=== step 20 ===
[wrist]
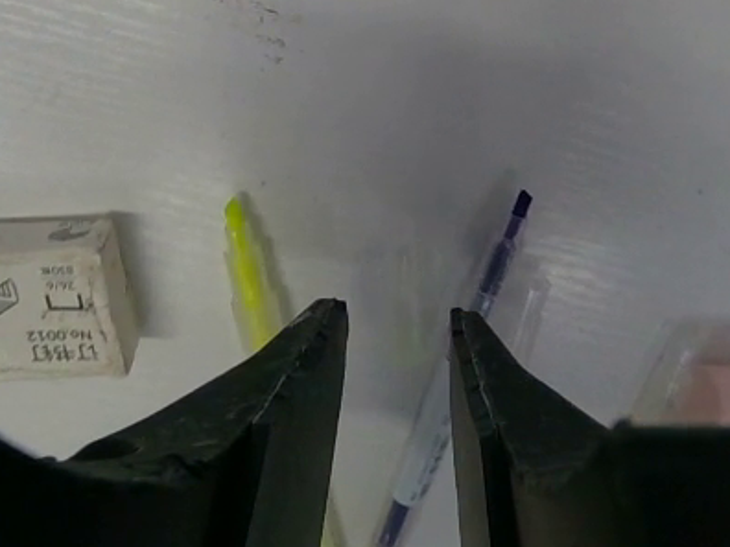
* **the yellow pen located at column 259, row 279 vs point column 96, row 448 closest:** point column 96, row 448
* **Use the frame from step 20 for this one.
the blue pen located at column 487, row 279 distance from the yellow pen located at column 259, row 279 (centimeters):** 5.2
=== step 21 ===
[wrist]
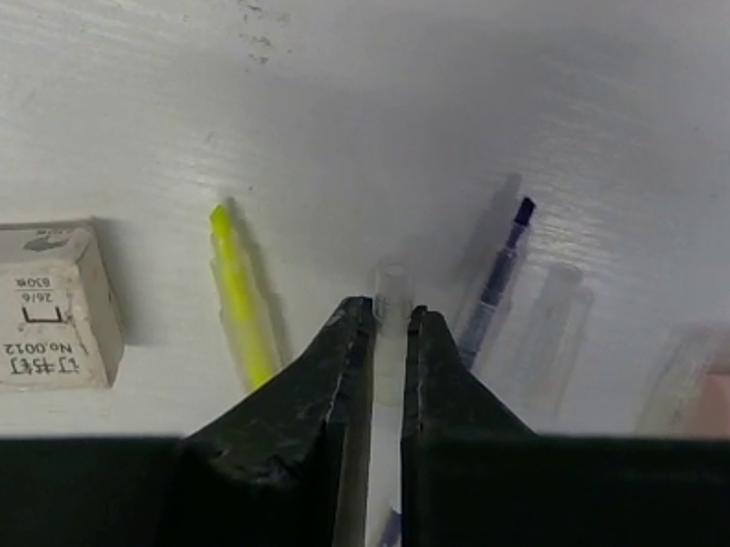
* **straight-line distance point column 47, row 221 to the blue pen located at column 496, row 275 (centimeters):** 9.3
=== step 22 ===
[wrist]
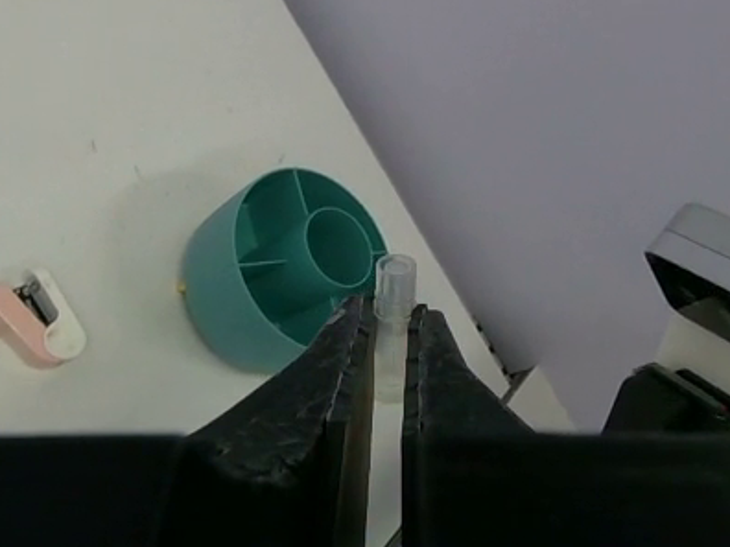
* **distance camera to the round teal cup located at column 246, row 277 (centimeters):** 53.8
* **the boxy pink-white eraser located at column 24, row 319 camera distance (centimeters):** 46.6
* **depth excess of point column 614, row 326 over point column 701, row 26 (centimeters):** 16.9
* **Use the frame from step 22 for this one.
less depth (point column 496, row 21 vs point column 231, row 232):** point column 231, row 232
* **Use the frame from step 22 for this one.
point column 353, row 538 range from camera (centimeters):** 8.9
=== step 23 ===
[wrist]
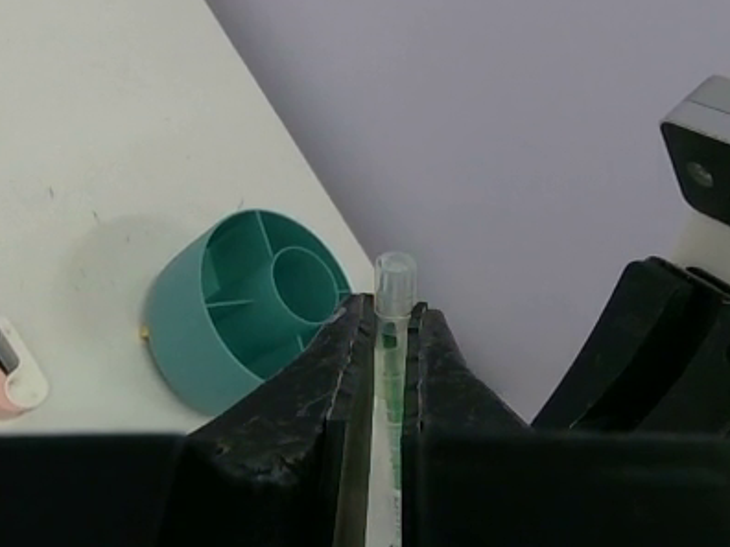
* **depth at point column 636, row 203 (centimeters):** 68.4
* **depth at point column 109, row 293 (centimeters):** 56.1
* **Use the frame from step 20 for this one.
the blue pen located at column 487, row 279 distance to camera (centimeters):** 16.8
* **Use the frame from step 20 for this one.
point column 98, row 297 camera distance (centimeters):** 14.7
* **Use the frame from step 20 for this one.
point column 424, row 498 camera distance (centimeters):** 20.7
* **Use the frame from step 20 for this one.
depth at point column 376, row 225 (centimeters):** 15.9
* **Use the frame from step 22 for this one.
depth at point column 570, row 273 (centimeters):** 76.3
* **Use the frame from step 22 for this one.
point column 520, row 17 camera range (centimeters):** 67.5
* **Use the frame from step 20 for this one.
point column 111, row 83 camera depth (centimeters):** 13.9
